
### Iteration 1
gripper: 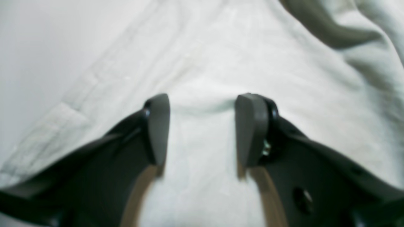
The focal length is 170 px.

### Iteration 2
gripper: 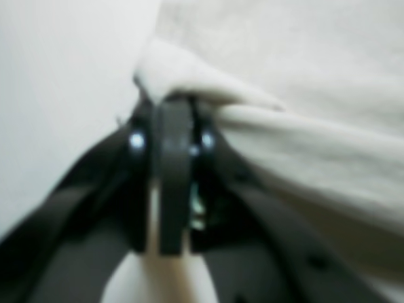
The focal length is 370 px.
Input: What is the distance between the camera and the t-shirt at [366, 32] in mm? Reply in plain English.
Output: Roughly 189 mm.
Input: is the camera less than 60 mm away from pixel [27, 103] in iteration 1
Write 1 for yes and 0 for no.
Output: 0
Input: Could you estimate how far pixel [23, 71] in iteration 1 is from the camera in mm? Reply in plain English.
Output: Depth: 122 mm.
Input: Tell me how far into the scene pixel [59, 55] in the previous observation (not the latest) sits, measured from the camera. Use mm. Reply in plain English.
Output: It's about 131 mm away.
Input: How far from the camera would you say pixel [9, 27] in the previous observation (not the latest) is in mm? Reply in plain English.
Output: I'd say 127 mm.
